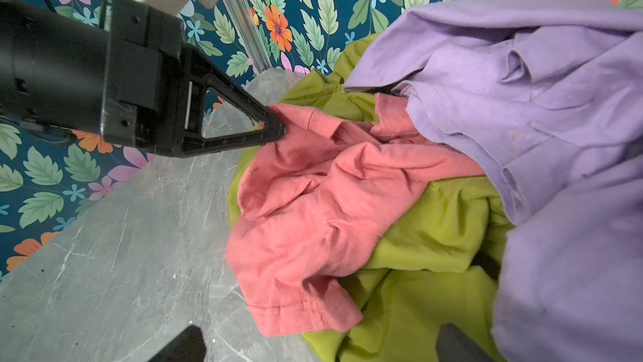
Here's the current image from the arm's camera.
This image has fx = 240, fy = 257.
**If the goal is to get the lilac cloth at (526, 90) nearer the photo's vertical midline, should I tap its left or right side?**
Right.

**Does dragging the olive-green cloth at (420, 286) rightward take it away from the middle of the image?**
Yes.

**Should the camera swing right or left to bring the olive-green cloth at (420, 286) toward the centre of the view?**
Right.

